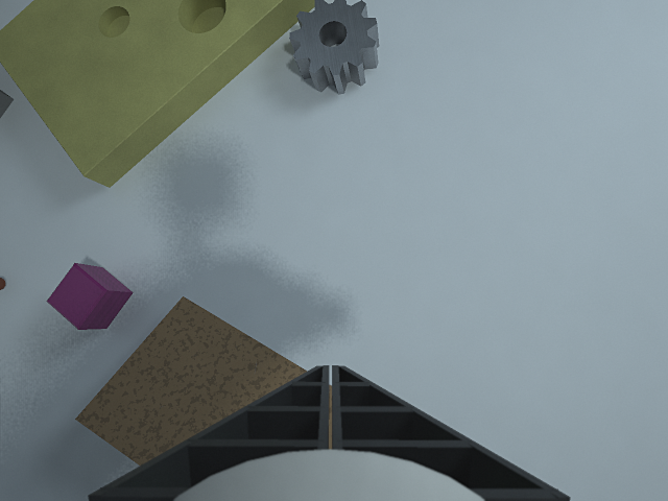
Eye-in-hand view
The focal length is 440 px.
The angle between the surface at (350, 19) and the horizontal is 0°.
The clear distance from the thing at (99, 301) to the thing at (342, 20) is 14.7 centimeters.
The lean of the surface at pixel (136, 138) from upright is 1°.
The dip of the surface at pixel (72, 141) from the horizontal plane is 0°.
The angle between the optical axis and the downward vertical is 12°.
